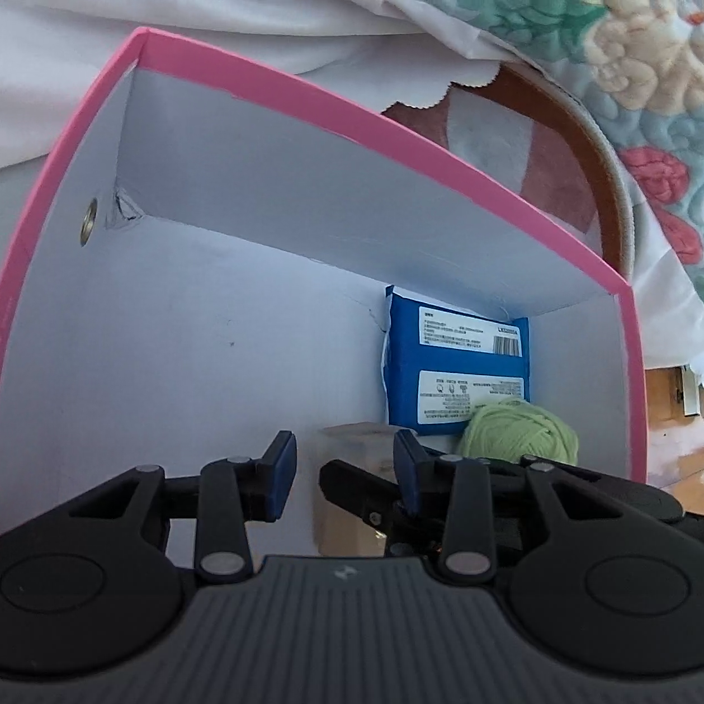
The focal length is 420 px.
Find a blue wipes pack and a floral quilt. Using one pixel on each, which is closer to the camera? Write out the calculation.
Blue wipes pack: at (455, 363), depth ≈ 24.4 cm
Floral quilt: at (673, 140), depth ≈ 14.6 cm
Depths: 14.6 < 24.4
Answer: floral quilt
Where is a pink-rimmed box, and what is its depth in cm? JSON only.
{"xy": [30, 235], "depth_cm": 6.8}
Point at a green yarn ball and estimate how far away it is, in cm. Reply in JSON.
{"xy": [520, 430], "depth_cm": 20.6}
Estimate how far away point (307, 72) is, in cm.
20.4
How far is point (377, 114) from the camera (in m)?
0.123
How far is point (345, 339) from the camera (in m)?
0.228
